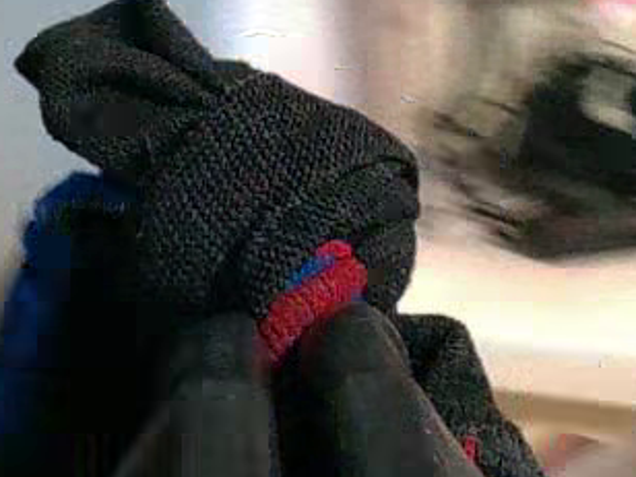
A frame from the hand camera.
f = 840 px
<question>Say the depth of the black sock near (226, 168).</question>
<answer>94 millimetres</answer>
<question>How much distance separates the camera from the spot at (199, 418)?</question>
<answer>67 millimetres</answer>
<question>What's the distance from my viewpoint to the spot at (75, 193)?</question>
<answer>106 millimetres</answer>
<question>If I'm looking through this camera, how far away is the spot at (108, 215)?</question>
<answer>101 millimetres</answer>
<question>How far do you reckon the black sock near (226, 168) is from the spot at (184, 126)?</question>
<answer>8 millimetres</answer>
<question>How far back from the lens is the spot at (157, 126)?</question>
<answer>97 millimetres</answer>
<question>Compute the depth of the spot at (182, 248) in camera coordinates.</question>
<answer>92 millimetres</answer>
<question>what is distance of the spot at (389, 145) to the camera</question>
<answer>108 millimetres</answer>
